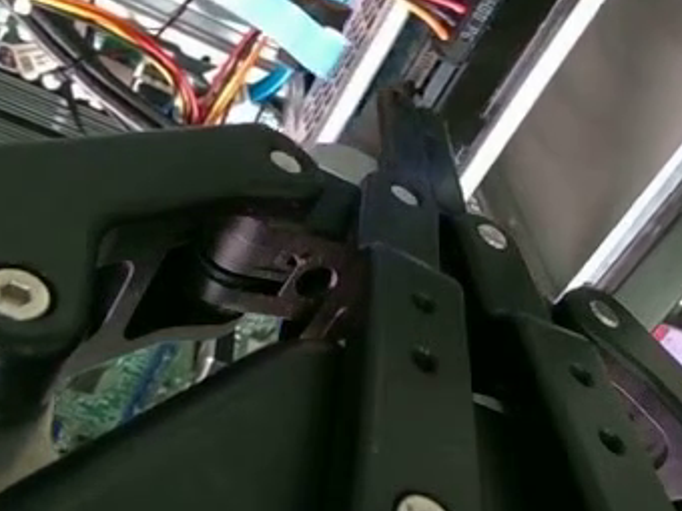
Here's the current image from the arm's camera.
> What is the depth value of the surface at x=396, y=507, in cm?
Depth: 6.6 cm.
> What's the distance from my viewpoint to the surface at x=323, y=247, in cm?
It's 11.5 cm away.
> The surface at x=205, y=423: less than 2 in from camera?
no
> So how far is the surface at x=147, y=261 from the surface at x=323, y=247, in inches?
The distance is about 1.0 in.
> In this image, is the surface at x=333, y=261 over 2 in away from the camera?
yes
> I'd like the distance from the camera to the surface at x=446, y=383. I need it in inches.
Approximately 3.3 in.
